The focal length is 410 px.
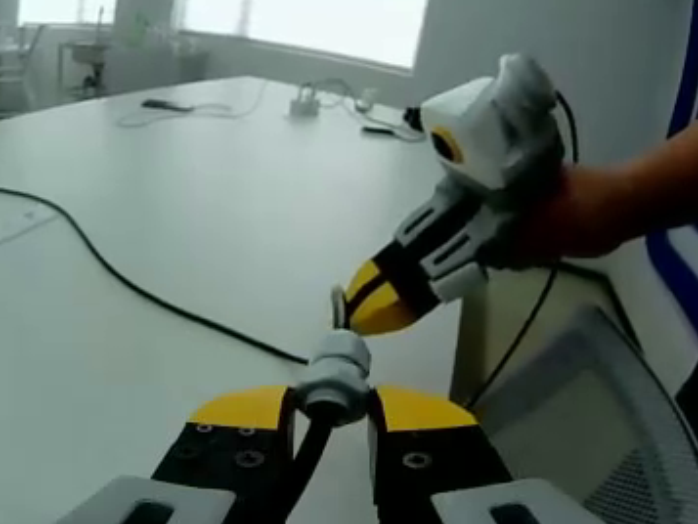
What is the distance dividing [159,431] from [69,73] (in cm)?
343.5

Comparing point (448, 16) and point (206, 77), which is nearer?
point (448, 16)

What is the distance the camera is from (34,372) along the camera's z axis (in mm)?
284

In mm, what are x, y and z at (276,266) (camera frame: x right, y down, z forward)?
(-93, 7, 532)

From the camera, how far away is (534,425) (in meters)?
0.292

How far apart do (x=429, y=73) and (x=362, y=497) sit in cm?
231.3

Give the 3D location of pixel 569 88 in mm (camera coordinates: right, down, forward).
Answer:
(1267, -927, 1951)

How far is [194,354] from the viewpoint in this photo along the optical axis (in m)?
0.369

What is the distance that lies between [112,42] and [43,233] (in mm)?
3176

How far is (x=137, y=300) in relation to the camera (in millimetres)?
412

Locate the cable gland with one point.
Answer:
(333,362)

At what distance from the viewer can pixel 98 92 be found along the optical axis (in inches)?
97.21

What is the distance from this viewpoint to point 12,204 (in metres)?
0.487

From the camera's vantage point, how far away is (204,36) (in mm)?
2462

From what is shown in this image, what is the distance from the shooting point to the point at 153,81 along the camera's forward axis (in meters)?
1.520

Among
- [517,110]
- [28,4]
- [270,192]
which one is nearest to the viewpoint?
[517,110]

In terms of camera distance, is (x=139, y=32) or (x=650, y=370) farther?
(x=139, y=32)

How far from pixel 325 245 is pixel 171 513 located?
55.1cm
